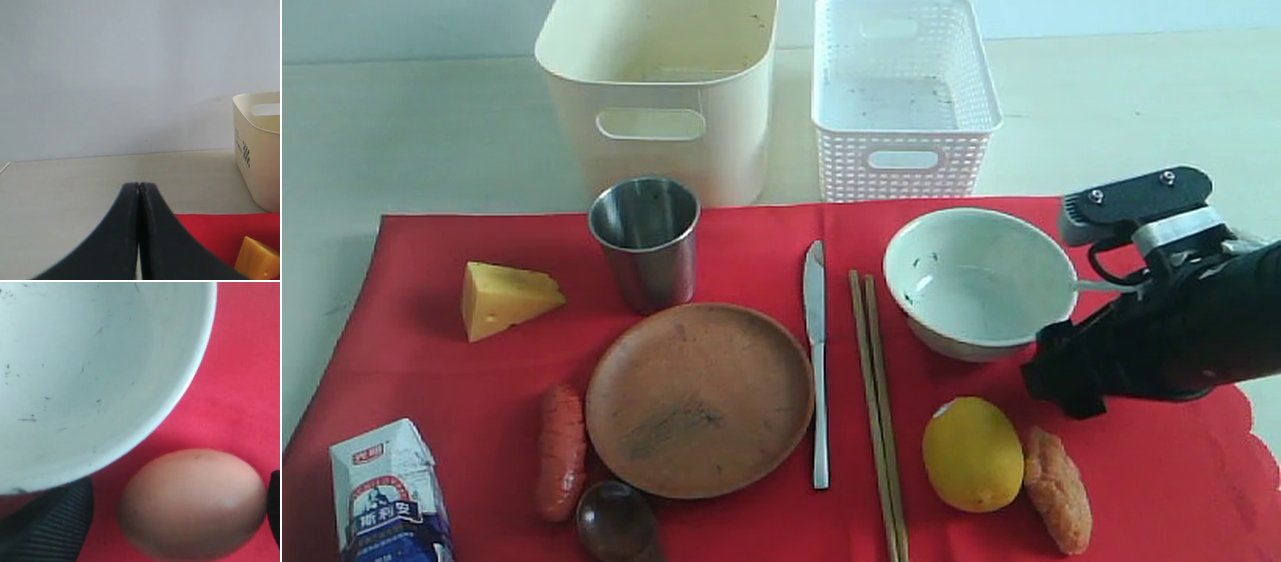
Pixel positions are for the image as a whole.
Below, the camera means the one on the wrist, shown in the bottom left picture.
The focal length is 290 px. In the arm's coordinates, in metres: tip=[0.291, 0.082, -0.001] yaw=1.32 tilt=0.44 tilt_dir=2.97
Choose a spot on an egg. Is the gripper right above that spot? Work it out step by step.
Egg: at (192, 506)
Where the gripper would land: (183, 491)
Gap right in the picture ≈ 0.003 m
Gap up in the picture ≈ 0.000 m
Picture right, in the arm's axes = (cos(yaw), sin(yaw)) = (cos(1.32), sin(1.32)) = (0.248, 0.969)
Picture up, in the arm's axes = (-sin(yaw), cos(yaw)) = (-0.969, 0.248)
Move = gap right × picture right + gap up × picture up = 0.003 × (0.248, 0.969) + 0.000 × (-0.969, 0.248) = (0.001, 0.003) m
Goal = tip + move = (0.291, 0.082) + (0.001, 0.003) = (0.292, 0.085) m
Distance to move = √(0.001² + 0.003²) = 0.003 m
Lined up (within 0.02 m)? 0.003 < 0.02, so yes
